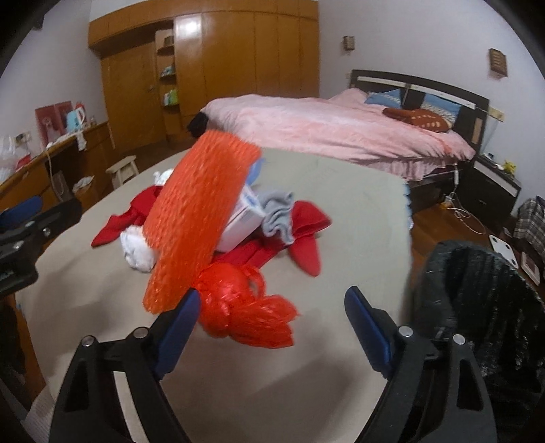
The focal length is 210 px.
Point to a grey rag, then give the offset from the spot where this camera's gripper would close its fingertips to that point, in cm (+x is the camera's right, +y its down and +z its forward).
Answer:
(278, 213), offset (0.4, -5.4, 6.2)

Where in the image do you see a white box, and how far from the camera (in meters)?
[244, 222], 0.183 meters

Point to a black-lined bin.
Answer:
[477,307]

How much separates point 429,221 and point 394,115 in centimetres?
84.6

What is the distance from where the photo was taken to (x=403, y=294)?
0.167 m

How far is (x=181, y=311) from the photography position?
8.6 centimetres

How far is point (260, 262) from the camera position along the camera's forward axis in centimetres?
20.3

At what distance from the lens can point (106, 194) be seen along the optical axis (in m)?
1.423

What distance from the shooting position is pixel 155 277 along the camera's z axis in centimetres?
12.3

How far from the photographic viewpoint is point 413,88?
145.0 cm

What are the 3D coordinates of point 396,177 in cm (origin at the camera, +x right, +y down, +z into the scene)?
(26.9, -11.9, 38.5)

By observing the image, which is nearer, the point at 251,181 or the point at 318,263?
the point at 318,263

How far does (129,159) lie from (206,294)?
1.956 m

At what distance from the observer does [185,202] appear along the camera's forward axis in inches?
4.99

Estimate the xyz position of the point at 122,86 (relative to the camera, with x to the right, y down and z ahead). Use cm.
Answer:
(-241.6, -234.9, 207.4)

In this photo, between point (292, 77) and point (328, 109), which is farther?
point (292, 77)

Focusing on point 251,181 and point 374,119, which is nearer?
point 251,181

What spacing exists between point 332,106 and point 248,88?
6.195 ft

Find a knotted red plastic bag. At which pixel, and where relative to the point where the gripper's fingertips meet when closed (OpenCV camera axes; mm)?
(244, 307), offset (-20, 14, 4)

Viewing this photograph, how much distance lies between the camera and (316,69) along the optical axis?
2737 mm

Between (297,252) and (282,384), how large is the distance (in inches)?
5.04
